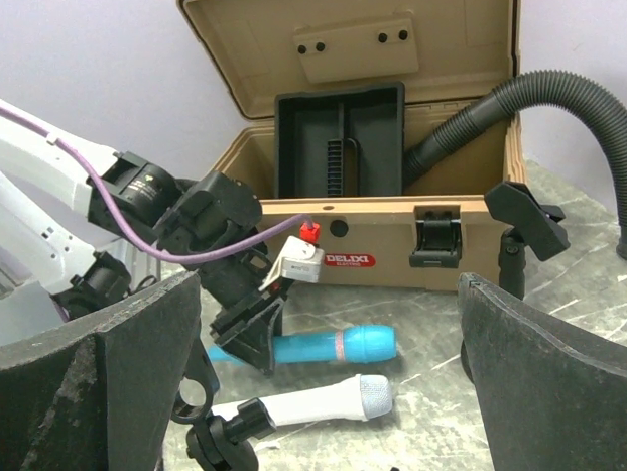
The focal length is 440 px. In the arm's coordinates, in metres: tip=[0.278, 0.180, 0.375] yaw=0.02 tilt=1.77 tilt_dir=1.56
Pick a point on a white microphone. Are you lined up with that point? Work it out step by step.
White microphone: at (355, 399)
Where the gripper would land if it went straight down: below the picture
Offset right in the picture ≈ -0.046 m
Offset up in the picture ≈ 0.148 m
Picture right, in the arm's axes = (cos(yaw), sin(yaw)) = (cos(0.02), sin(0.02)) = (1.000, 0.020)
Picture up, in the arm's axes = (-sin(yaw), cos(yaw)) = (-0.020, 1.000)
Move = offset right * picture right + offset up * picture up = -0.046 * (1.000, 0.020) + 0.148 * (-0.020, 1.000) = (-0.049, 0.147) m
New position = tip + move = (0.278, 0.180) + (-0.049, 0.147) = (0.229, 0.327) m
Length of the move = sqrt((-0.049)^2 + 0.147^2) = 0.155 m
Lined up (within 0.02 m)? 0.155 >= 0.02, so no
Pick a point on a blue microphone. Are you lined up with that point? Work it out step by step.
Blue microphone: at (361, 344)
Where the gripper would land if it went straight down: below the picture
Offset right in the picture ≈ -0.038 m
Offset up in the picture ≈ 0.221 m
Picture right, in the arm's axes = (cos(yaw), sin(yaw)) = (cos(0.02), sin(0.02)) = (1.000, 0.020)
Picture up, in the arm's axes = (-sin(yaw), cos(yaw)) = (-0.020, 1.000)
Move = offset right * picture right + offset up * picture up = -0.038 * (1.000, 0.020) + 0.221 * (-0.020, 1.000) = (-0.042, 0.220) m
New position = tip + move = (0.278, 0.180) + (-0.042, 0.220) = (0.236, 0.400) m
Length of the move = sqrt((-0.042)^2 + 0.220^2) = 0.224 m
Lined up (within 0.02 m)? 0.224 >= 0.02, so no
